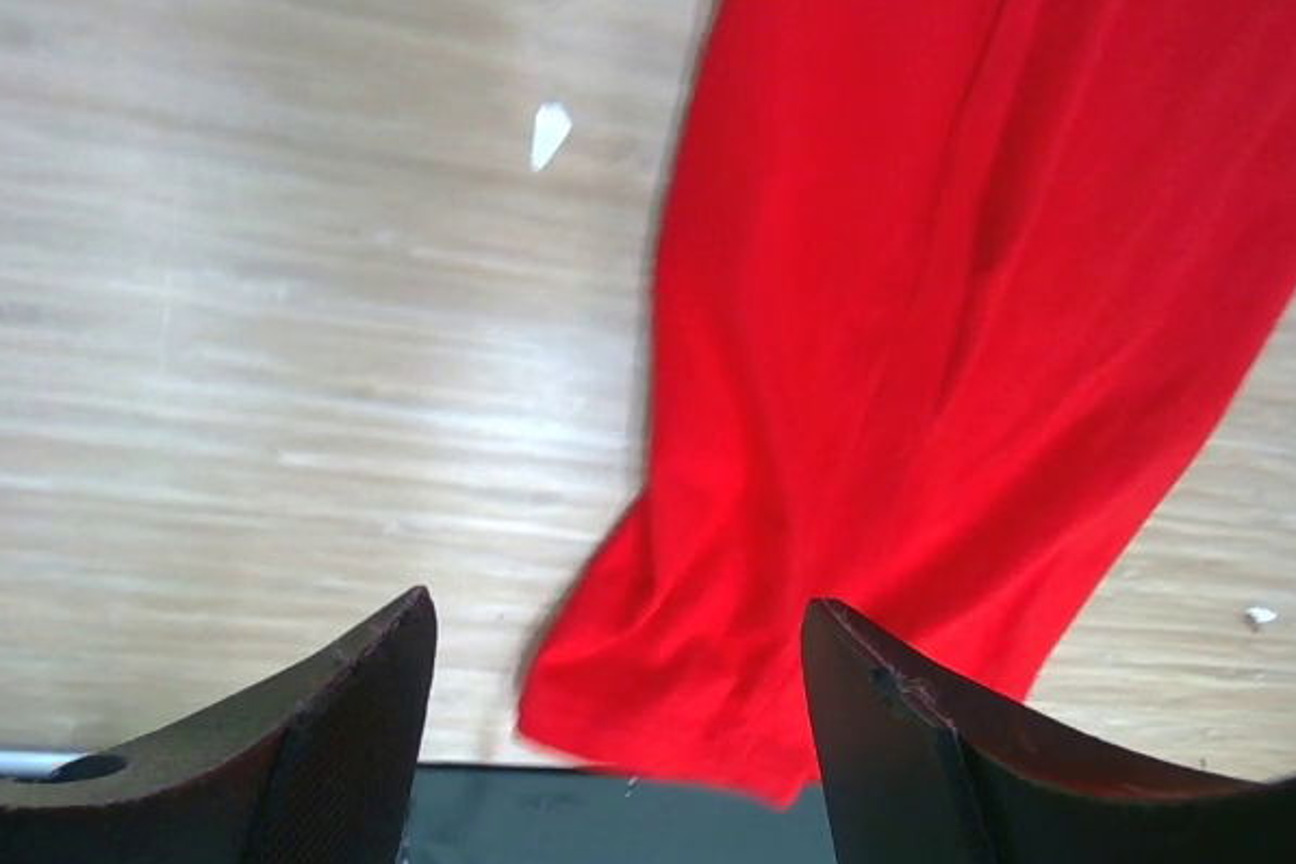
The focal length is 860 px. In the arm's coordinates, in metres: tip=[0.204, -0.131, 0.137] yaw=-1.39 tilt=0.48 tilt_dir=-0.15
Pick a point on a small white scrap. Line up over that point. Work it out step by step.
Small white scrap: at (550, 133)
Where the gripper would land: (558, 395)
Error right in the image: about 0.000 m
Error up in the image: about 0.074 m
Image right, in the arm's axes = (cos(yaw), sin(yaw)) = (cos(-1.39), sin(-1.39)) = (0.180, -0.984)
Image up, in the arm's axes = (-sin(yaw), cos(yaw)) = (0.984, 0.180)
Move = error right * image right + error up * image up = 0.000 * (0.180, -0.984) + 0.074 * (0.984, 0.180) = (0.073, 0.013) m
Goal = tip + move = (0.204, -0.131) + (0.073, 0.013) = (0.277, -0.118) m
Length of the move = sqrt(0.073^2 + 0.013^2) = 0.074 m
Lined up before the move (within 0.02 m)? 0.074 >= 0.02, so no
